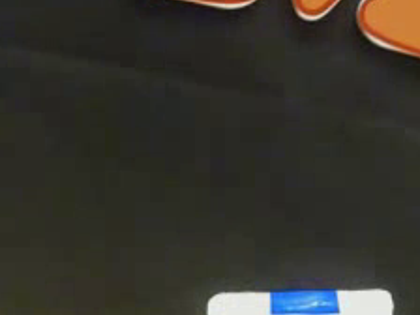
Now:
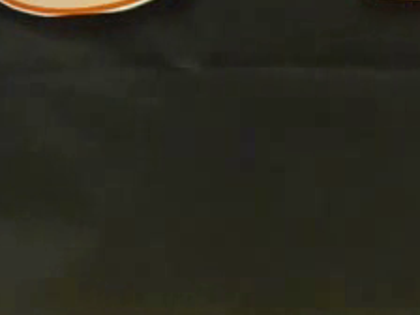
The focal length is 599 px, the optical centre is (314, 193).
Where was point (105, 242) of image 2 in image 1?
out of view
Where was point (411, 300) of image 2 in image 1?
[120, 309]
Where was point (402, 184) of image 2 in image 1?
[125, 193]
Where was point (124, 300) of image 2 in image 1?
out of view
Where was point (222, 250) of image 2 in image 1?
out of view
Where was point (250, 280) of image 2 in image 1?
out of view
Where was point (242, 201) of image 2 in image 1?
out of view
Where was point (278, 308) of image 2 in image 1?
out of view
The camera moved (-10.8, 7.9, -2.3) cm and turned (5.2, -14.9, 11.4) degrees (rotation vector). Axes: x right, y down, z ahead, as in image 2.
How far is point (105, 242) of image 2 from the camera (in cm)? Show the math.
In image 1: out of view, so can't triangulate
Depth by eye ≈ 55.8 cm
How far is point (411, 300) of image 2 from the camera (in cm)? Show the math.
In image 1: (120, 309)
Lens distortion: too large to triangulate
Depth by eye ≈ 60.1 cm
